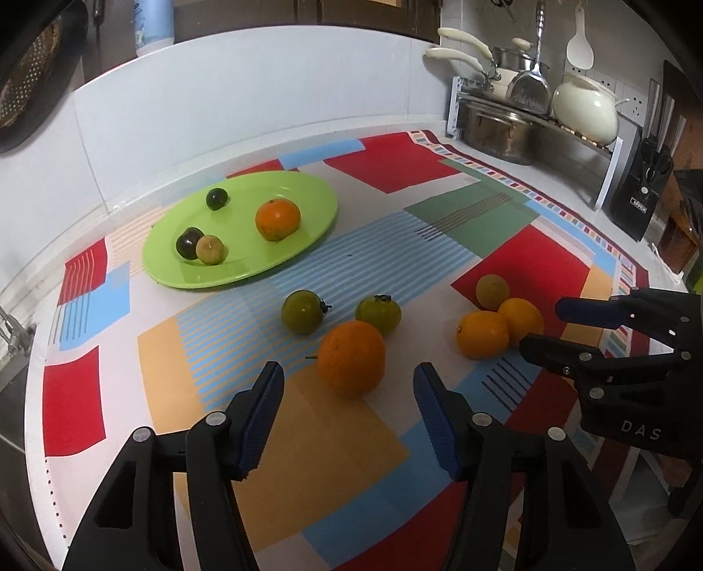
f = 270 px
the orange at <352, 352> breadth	3.4 cm.
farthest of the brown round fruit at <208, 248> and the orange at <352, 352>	The brown round fruit.
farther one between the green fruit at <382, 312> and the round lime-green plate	The round lime-green plate.
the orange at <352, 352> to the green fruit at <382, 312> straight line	4.1 cm.
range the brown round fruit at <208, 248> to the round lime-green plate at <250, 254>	3.8 cm.
